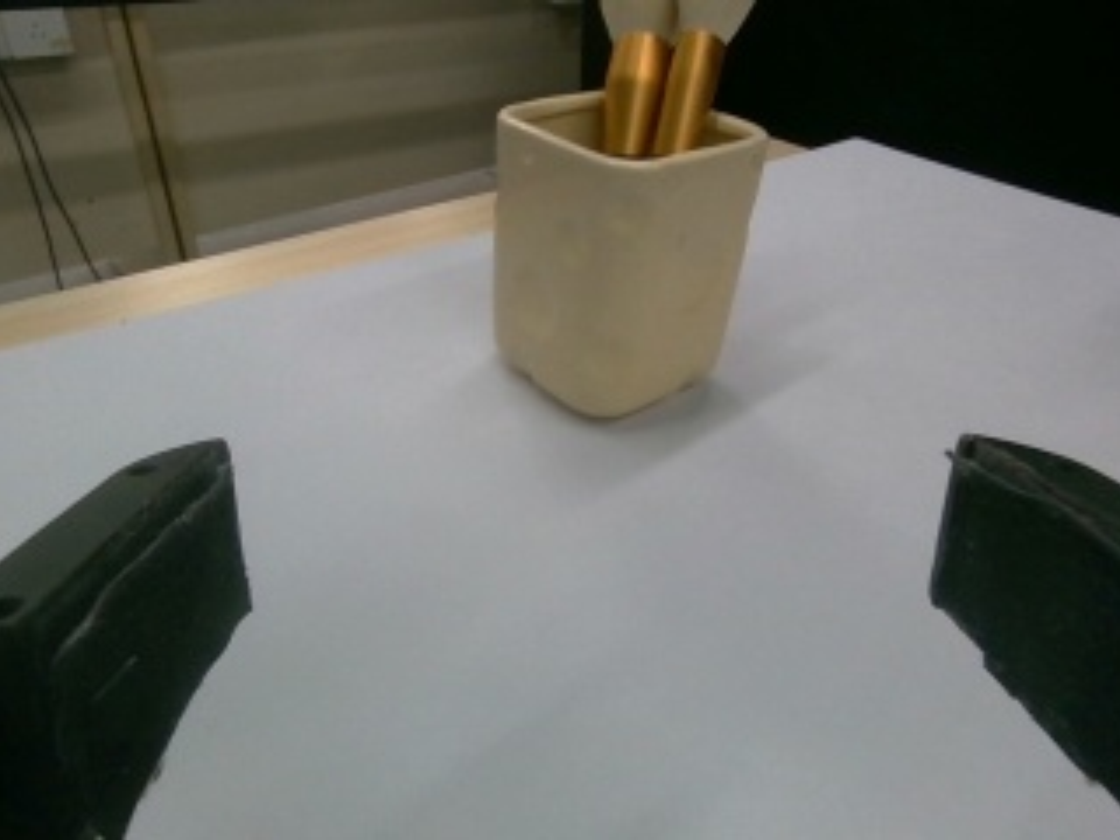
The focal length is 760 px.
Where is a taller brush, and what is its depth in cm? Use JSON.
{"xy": [628, 82], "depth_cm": 29.4}
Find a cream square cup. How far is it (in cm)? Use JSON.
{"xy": [621, 232], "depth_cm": 25.6}
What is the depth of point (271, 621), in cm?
22.7
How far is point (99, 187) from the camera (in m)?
1.271
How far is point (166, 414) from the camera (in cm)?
30.6
